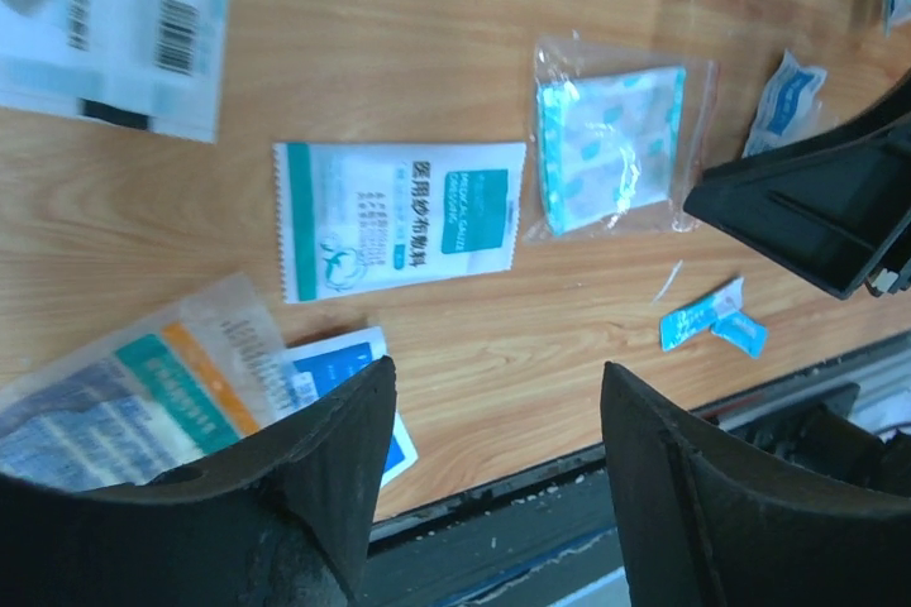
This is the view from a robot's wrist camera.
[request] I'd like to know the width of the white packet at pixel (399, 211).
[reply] approx. 5.7 cm
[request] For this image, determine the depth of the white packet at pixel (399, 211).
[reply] approx. 21.6 cm
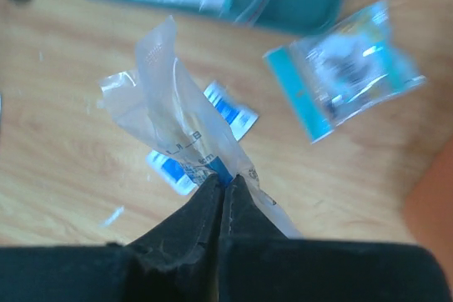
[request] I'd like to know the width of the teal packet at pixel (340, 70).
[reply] approx. 8.5 cm
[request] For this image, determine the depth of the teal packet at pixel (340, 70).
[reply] approx. 27.3 cm
